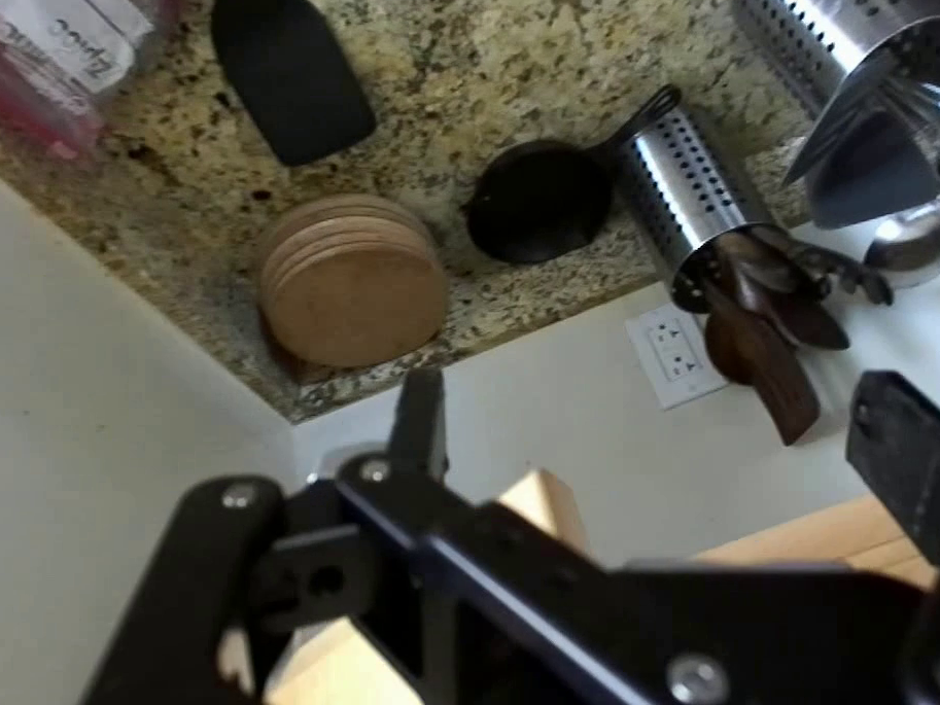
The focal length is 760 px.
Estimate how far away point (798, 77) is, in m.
0.621
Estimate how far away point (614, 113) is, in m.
0.747
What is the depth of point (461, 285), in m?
0.859
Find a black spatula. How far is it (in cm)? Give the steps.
Pixel: (285, 65)
Endpoints: (228, 81), (328, 28)
Size in the image = sqrt((328 - 228)**2 + (81 - 28)**2) = 113 px
Real size ~ 9.4 cm
Depth = focal length * real size / size in the image = 760 * 9.4 / 113 = 63.2 cm
